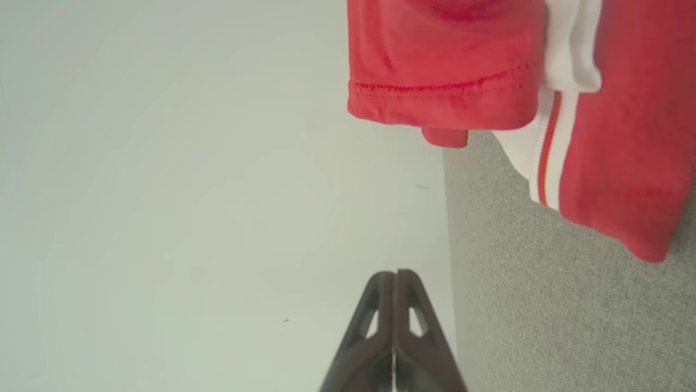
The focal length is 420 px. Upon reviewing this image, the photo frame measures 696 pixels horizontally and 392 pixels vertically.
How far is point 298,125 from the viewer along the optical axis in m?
0.538

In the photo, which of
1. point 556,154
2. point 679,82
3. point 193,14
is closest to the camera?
point 679,82

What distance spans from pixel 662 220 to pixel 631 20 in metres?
0.065

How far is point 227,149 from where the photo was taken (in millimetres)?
542

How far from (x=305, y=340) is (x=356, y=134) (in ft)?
0.942

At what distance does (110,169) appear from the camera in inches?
21.35

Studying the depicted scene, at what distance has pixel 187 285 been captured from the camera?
0.571 metres

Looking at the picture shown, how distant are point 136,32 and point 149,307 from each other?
0.325m

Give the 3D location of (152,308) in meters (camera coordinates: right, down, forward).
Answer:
(-0.255, 0.149, 0.575)

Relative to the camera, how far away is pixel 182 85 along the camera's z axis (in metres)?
0.529

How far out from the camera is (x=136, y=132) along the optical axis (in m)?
0.537

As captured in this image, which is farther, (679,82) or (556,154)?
(556,154)

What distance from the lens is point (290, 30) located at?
0.519 meters

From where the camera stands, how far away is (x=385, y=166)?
0.544 meters

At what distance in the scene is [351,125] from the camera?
537 millimetres

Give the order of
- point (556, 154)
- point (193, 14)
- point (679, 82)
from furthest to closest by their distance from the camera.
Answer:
point (193, 14) → point (556, 154) → point (679, 82)

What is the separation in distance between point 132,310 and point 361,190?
0.336 m

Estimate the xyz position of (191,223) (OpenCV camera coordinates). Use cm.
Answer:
(-19.1, 3.6, 55.7)

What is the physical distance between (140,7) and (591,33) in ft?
1.655

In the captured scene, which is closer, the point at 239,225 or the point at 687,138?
the point at 687,138

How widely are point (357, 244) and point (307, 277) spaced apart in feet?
0.268

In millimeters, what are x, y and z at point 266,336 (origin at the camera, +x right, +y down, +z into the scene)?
(-113, 195, 583)
